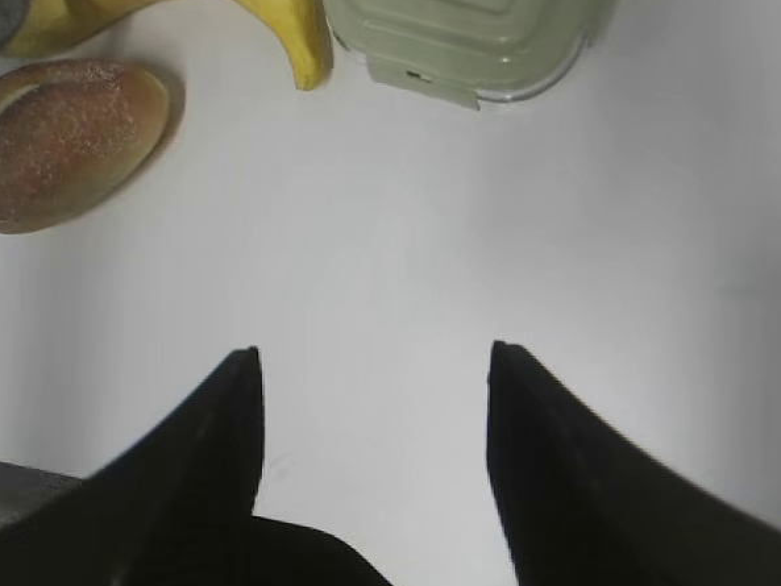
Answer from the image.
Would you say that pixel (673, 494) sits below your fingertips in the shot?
yes
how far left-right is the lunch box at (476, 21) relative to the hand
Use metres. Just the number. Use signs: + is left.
-0.040
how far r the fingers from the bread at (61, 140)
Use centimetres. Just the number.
23.1
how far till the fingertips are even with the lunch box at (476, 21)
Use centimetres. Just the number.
14.5
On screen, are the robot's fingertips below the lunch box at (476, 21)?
yes
